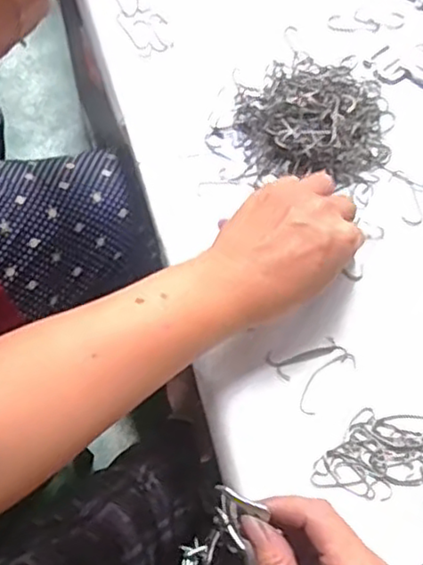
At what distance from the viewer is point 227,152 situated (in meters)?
0.527

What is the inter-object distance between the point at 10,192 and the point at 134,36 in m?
0.167

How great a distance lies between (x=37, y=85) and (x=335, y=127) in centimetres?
135.3

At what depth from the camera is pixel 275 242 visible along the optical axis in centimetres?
39.3

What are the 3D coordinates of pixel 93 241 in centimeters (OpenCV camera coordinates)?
(-10.9, -3.8, 61.3)

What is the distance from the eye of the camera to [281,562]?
1.114 ft

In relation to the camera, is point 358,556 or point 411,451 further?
point 411,451

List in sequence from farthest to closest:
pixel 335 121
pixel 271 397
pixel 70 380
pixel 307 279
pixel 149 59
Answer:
1. pixel 149 59
2. pixel 335 121
3. pixel 271 397
4. pixel 307 279
5. pixel 70 380

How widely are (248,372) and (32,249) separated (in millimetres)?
233

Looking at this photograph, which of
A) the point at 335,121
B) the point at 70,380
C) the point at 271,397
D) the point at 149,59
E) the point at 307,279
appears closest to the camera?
the point at 70,380

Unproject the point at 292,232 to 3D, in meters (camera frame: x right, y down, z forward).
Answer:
(0.046, -0.028, 0.396)

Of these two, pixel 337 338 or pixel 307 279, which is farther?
pixel 337 338

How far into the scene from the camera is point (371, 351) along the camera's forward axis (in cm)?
45.0

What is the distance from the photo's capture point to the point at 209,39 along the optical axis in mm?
584

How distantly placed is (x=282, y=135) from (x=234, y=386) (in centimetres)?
18.8

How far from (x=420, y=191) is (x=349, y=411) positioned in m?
0.181

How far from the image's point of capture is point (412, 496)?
406 mm

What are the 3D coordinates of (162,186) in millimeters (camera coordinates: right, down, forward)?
(-38, -71, 511)

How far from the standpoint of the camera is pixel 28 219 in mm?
565

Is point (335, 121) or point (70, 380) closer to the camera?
point (70, 380)

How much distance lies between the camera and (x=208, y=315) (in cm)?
36.5

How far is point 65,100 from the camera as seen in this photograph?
1651mm

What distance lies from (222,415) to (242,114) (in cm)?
23.7
